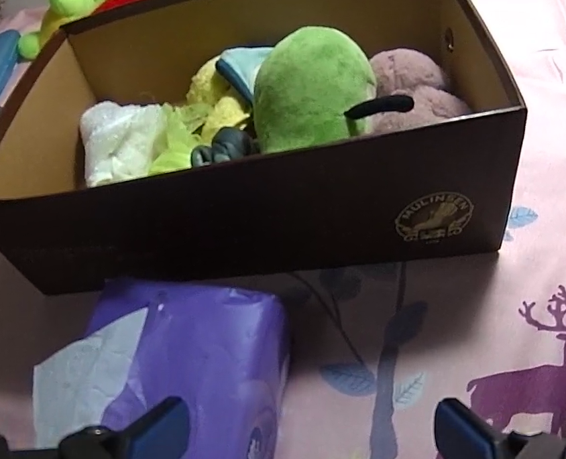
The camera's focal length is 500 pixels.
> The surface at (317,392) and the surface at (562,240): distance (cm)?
The distance is about 18.3 cm.
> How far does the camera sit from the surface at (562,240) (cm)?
It's roughly 28.5 cm from the lens.
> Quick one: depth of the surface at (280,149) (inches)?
Roughly 10.9 in.
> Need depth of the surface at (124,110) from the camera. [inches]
Looks like 14.1 in.
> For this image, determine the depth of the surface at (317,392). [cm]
Somewhere near 25.8 cm.
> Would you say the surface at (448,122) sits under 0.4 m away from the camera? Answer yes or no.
yes
